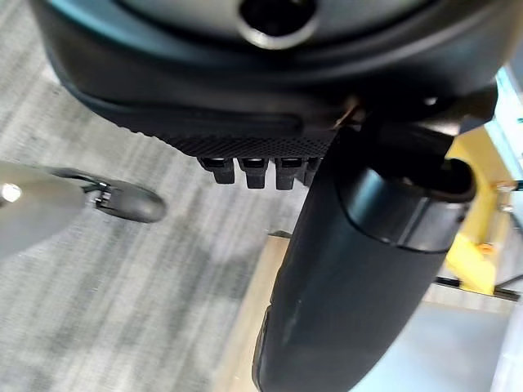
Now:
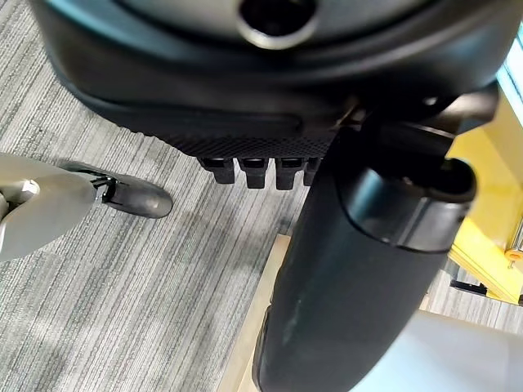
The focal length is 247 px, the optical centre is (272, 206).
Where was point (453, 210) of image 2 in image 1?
on the gripper
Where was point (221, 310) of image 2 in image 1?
[214, 312]
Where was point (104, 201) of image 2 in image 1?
[96, 206]
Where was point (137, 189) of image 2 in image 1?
[131, 195]
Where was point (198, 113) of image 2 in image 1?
on the gripper
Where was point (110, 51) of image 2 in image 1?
on the gripper
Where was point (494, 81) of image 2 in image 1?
on the gripper
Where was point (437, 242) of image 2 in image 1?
on the gripper
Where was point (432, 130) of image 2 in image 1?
on the gripper
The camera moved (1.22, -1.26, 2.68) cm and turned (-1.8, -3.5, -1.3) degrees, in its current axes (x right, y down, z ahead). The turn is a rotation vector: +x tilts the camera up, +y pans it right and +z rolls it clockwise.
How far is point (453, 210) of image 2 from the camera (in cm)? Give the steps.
Same point in image 1: it moves with the camera, so can't triangulate
Depth by eye ≈ 6.0 cm
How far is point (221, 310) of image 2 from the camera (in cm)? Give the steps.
Same point in image 1: (214, 312)
Lens distortion: small
Corrected for the turn = (214, 312) rotated by (1.8, 3.5, 1.3) degrees = (228, 301)
Shift in y = 301 − 310 = -9 px, too small to triangulate
Depth by eye ≈ 59.3 cm
